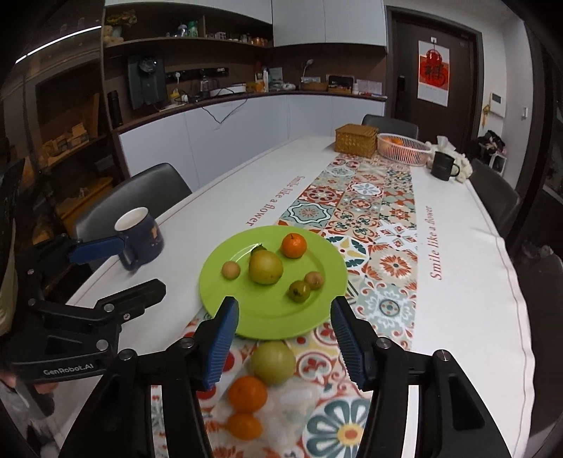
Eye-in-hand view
The green plate at pixel [270, 315] is the target. Which way does the dark blue mug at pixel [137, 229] have to move in the image to reach it, right or left?
Answer: right
For the dark blue mug to end up at the small orange at pixel [294, 243], does it shift right or left?
Answer: right
Would a finger opening of 2 cm be wide enough for the small orange at pixel [294, 243]? (Y/N)
Answer: N
With the green plate at pixel [270, 315] as the reference, is the small orange at pixel [294, 243] down or up on screen?
Answer: up
